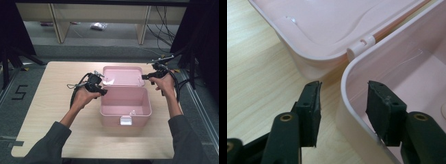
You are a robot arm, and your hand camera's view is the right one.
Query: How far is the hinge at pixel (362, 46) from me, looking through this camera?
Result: 9.9 centimeters
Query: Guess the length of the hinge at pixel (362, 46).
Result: 2.2 centimeters
